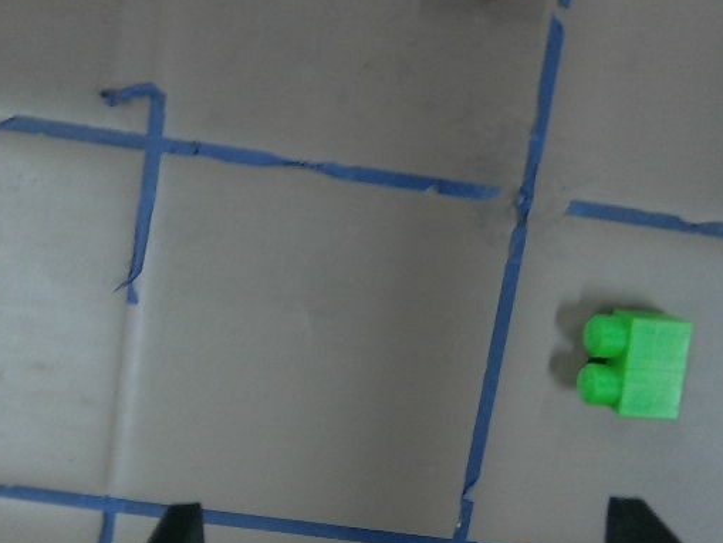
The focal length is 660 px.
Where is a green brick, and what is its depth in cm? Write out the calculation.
Position in the image: (641, 364)
Endpoints: (626, 417), (640, 311)
Span in the image = √((640 - 626)² + (417 - 311)²) = 107 px
Real span ≈ 6.6 cm
Depth = focal length × real span / span in the image = 660 × 6.6 / 107 = 40.7 cm
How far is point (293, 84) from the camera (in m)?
0.405
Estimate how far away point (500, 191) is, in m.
0.419
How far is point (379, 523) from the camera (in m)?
0.453
